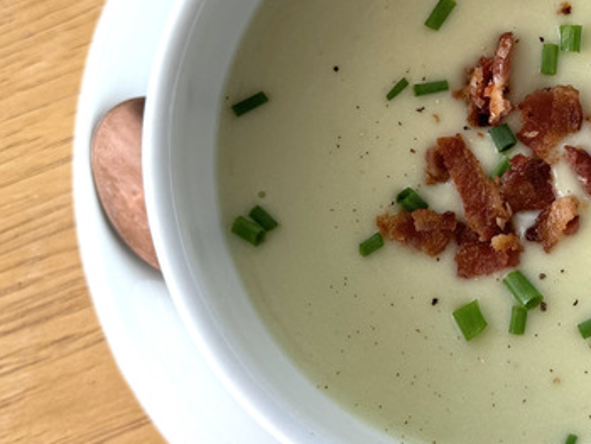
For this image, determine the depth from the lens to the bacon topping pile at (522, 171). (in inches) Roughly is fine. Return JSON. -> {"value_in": 11}
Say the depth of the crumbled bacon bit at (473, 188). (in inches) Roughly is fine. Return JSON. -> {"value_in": 11}
